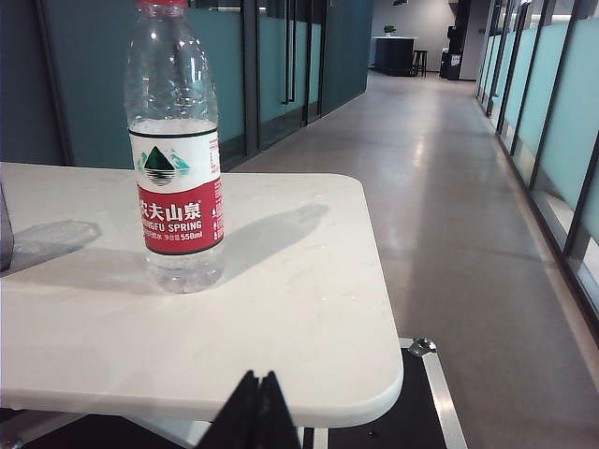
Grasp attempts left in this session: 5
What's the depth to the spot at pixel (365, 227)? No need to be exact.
~47 centimeters
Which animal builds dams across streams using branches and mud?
The beaver
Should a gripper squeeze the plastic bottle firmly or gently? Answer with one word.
Gently
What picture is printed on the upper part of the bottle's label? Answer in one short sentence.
It shows a dark green, mountain-like triangle with lighter green shapes beside it.
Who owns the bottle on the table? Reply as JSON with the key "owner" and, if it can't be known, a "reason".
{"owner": null, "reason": "The photo can't show who owns the bottle."}
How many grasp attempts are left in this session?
5 grasp attempts
